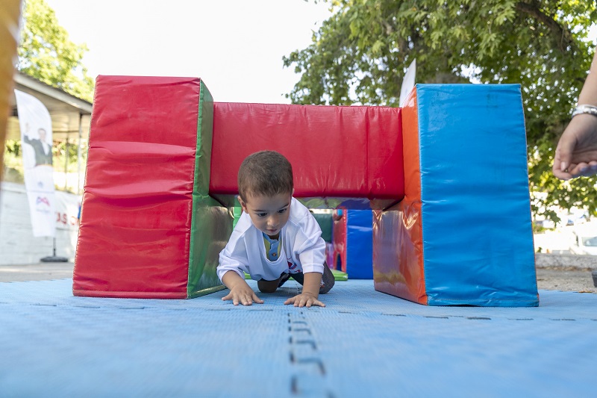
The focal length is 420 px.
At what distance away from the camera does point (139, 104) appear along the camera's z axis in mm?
2668

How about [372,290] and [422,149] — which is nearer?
[422,149]

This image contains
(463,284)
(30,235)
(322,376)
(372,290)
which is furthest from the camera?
(30,235)

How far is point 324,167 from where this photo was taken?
2.93m

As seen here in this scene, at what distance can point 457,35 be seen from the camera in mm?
5227

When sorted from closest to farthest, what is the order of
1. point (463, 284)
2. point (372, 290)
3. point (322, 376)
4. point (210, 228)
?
point (322, 376), point (463, 284), point (210, 228), point (372, 290)

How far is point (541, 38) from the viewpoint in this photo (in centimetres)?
660

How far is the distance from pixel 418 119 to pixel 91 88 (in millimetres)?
22575

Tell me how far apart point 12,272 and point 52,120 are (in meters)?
7.03

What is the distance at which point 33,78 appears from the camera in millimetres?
9492

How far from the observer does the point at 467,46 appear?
6680 millimetres

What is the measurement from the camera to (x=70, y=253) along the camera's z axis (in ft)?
35.6

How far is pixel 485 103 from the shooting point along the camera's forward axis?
2.61m

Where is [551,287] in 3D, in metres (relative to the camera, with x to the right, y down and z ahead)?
(2.67, 0.93, 4.44)

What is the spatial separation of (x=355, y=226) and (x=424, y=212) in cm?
311

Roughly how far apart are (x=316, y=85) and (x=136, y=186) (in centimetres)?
602

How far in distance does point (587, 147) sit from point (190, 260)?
2.04m

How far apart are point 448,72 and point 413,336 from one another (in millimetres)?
6860

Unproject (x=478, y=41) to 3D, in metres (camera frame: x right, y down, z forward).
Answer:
(2.85, -2.49, 6.68)

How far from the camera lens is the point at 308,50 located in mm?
8492

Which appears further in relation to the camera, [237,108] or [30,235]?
[30,235]

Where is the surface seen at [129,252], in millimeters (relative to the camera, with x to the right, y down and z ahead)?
(-1007, 320, 2512)

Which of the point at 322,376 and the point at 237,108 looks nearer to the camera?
the point at 322,376
